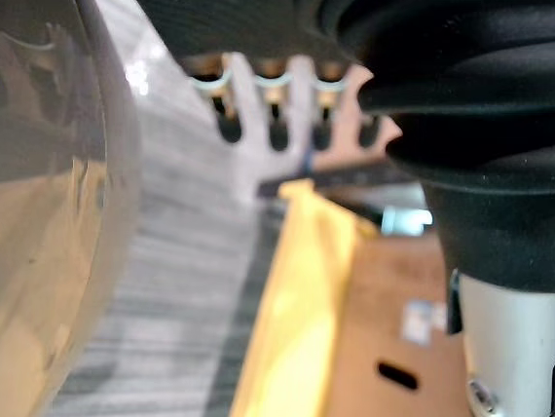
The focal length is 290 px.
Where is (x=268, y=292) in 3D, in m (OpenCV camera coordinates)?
(-0.017, 0.156, 0.546)

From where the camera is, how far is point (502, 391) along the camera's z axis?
11.7 cm

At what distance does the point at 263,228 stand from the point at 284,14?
0.678 meters

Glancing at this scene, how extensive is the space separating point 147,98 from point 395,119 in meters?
0.621

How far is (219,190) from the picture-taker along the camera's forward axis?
67.6 centimetres

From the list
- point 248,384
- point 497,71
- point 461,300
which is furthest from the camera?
point 248,384

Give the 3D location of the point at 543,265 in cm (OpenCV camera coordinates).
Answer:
(6.3, 1.3, 6.8)

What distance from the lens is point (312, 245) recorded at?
0.569 meters

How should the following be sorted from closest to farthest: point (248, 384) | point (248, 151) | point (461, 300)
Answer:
point (461, 300) → point (248, 384) → point (248, 151)

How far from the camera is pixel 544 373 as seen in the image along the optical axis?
0.108 m

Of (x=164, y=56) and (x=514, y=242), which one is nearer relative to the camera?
(x=514, y=242)

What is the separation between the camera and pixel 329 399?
21.69 inches

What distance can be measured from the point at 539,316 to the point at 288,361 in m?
0.514

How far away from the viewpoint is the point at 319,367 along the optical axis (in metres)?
0.557

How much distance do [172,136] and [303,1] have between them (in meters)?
0.604

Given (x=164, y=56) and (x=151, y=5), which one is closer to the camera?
(x=151, y=5)

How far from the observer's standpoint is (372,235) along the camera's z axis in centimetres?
59.9

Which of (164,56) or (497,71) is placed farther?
(164,56)

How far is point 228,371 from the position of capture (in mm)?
677

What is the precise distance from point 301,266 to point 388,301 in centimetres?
16.6

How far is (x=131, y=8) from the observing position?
586 millimetres

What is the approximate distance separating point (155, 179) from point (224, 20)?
0.564 m

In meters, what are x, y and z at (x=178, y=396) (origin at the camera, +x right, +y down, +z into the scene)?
(-0.202, 0.384, 0.612)
